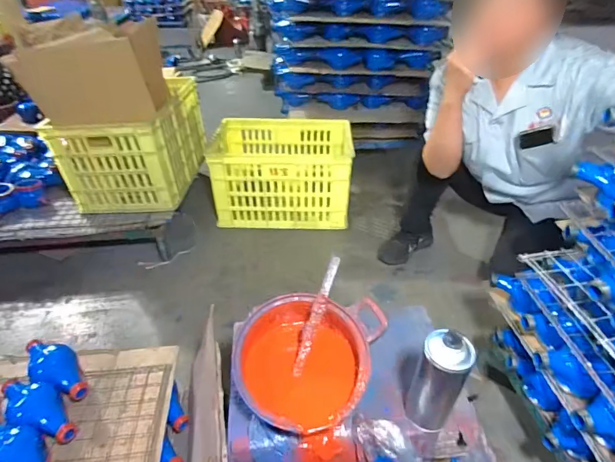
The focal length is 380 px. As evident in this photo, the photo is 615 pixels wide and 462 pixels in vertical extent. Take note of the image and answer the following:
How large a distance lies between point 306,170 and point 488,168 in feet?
1.961

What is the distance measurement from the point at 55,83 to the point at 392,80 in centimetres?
128.3

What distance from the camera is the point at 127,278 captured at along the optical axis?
4.293 ft

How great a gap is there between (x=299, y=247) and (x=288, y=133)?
52.5 centimetres

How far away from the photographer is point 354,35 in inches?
62.70

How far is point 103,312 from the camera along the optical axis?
3.815 ft

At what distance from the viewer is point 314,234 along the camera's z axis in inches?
57.33

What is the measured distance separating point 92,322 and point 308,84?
1.302m

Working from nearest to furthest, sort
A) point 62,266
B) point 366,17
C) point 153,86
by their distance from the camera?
point 153,86 < point 62,266 < point 366,17

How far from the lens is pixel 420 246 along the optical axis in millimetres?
1331

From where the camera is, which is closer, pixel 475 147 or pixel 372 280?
pixel 475 147

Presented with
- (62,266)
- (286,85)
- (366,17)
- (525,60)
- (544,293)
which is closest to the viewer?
(544,293)

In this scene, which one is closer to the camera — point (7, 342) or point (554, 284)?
point (554, 284)

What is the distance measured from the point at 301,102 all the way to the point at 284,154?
35.3cm

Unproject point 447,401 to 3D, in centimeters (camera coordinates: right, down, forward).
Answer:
(20.2, 24.6, 55.4)

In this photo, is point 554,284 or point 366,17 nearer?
point 554,284

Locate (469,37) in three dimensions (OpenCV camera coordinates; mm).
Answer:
(387, -463, 917)

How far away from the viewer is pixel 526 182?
978 mm

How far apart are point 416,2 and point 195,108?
0.977 metres

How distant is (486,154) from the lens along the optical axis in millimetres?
1018

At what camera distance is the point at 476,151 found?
1.029 metres

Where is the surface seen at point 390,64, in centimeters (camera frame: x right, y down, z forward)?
(36.1, -72.1, 166.2)

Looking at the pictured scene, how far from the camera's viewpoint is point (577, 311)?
2.010ft
